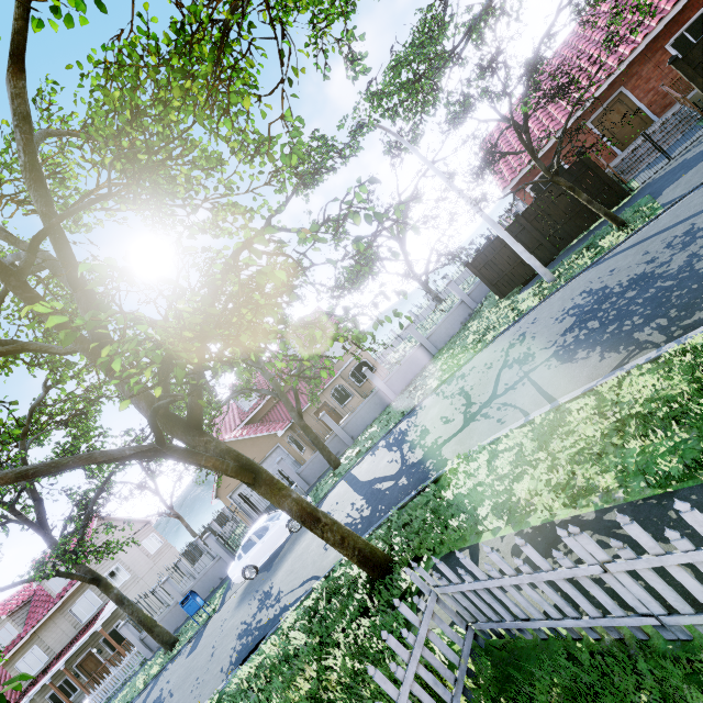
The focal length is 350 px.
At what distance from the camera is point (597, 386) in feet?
20.5

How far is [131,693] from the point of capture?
16641 millimetres

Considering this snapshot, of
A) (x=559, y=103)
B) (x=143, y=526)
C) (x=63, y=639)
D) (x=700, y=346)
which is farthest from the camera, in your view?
(x=143, y=526)

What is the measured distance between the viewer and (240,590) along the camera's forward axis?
15.7 metres

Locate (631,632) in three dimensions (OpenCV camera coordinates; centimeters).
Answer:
(241, 242, 304)

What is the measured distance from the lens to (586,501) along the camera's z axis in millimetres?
4449

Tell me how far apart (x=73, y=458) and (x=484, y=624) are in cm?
579

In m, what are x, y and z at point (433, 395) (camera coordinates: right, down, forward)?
(3.43, 1.86, 14.72)

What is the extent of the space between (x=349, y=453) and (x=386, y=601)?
12.9 m

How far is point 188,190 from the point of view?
22.5ft

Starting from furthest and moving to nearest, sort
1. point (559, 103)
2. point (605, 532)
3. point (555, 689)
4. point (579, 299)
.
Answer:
point (559, 103)
point (579, 299)
point (605, 532)
point (555, 689)

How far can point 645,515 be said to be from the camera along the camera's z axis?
12.1 ft

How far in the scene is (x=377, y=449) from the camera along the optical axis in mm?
15281

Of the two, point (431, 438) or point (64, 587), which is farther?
point (64, 587)

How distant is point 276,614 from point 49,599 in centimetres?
2550

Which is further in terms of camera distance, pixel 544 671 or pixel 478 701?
pixel 478 701

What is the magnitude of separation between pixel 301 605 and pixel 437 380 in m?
9.65

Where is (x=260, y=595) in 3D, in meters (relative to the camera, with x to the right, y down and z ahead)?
(-3.24, 8.75, 12.59)

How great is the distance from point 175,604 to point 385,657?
68.3ft

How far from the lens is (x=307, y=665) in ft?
20.1

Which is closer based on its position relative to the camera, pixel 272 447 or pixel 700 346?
pixel 700 346

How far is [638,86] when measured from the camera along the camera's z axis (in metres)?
15.6

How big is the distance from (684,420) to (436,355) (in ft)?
53.4
